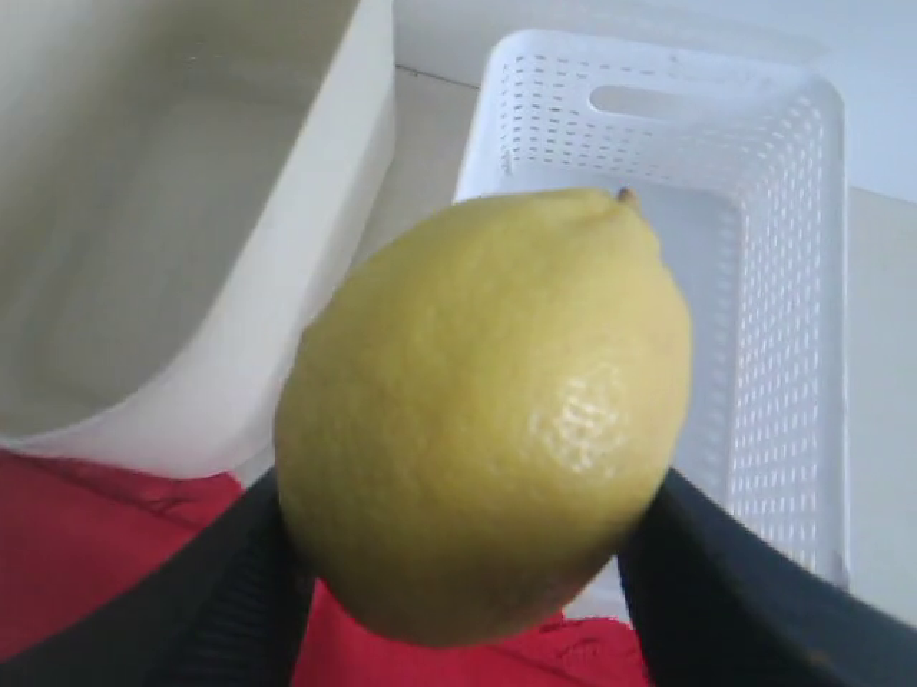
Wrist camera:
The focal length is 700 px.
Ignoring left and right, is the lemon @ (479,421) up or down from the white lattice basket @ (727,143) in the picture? Down.
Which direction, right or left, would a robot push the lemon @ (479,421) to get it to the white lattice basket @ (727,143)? Right.
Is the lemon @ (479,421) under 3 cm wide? No.
